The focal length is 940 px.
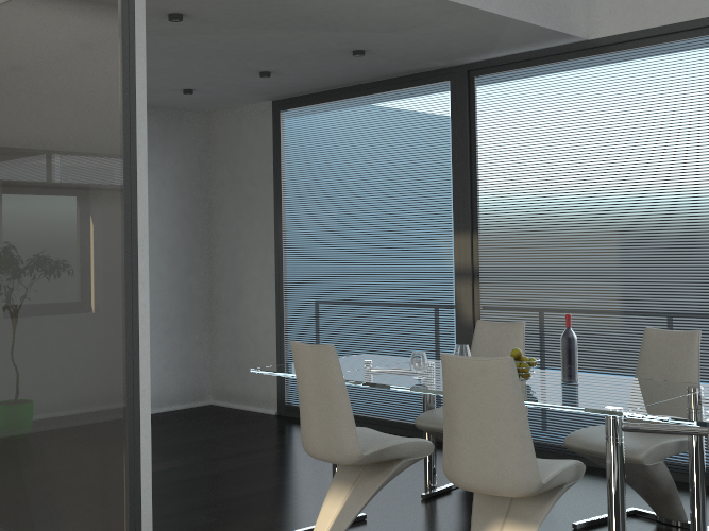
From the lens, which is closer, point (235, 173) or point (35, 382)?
point (35, 382)

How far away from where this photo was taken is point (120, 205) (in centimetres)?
365

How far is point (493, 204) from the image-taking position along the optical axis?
6.58 metres

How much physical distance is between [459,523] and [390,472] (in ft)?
1.96

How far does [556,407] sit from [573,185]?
8.26ft

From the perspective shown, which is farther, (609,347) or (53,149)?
(609,347)

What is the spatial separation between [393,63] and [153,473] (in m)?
3.21

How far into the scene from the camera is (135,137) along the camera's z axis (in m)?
3.70

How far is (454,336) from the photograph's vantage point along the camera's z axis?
6824mm

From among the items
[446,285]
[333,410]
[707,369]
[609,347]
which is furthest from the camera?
[446,285]

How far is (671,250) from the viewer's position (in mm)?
5738

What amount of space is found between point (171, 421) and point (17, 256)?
470cm

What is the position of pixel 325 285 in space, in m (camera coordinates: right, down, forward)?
(-0.24, 0.16, 7.68)

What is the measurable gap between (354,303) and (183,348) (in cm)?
191

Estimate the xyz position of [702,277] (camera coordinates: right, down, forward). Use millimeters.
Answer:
(2015, 67, 5618)

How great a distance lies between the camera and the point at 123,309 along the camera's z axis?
3.66 m

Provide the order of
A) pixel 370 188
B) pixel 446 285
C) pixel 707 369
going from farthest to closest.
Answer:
pixel 370 188, pixel 446 285, pixel 707 369

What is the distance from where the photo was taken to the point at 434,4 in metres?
5.04

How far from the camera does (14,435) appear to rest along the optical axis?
3.33 m

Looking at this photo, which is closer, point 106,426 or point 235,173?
point 106,426

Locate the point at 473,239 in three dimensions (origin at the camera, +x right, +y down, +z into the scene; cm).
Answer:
(84, -19, 670)

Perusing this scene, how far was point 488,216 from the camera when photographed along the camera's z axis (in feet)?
21.6

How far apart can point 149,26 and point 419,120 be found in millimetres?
2387
